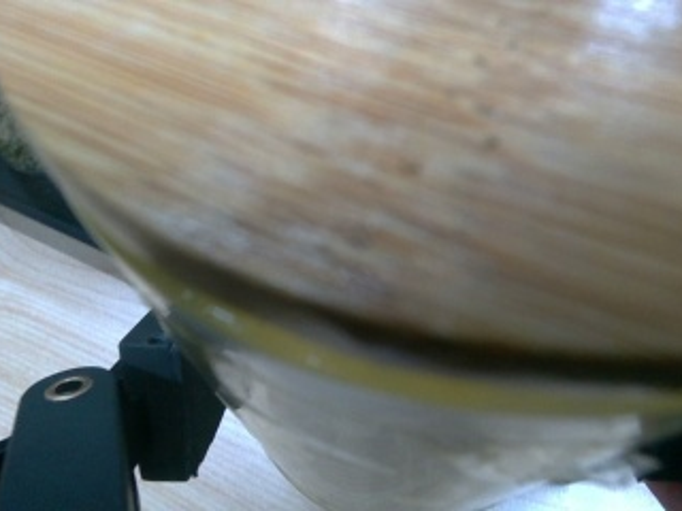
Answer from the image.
the point at 69,301 camera depth = 224 mm
farthest of the point at 152,437 and the point at 5,237 = The point at 5,237
the point at 175,433 z distance from camera = 70 mm
the point at 175,392–the point at 152,437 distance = 8 mm
the point at 69,301 ↔ the point at 99,450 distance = 198 mm
the point at 175,392 camera range = 69 mm
the point at 99,450 camera depth = 53 mm
straight-line distance the point at 47,360 to the point at 5,237 = 81 mm
